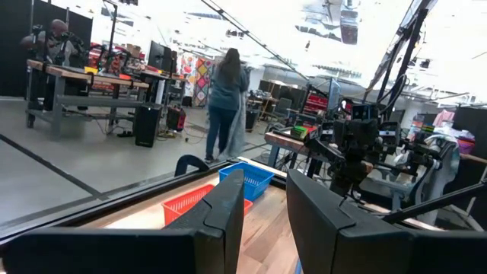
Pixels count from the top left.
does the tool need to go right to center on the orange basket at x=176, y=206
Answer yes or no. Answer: no
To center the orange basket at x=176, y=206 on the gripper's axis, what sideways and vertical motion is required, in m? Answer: left by 0.137 m; down by 0.217 m
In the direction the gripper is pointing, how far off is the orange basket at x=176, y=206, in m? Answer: 0.288 m
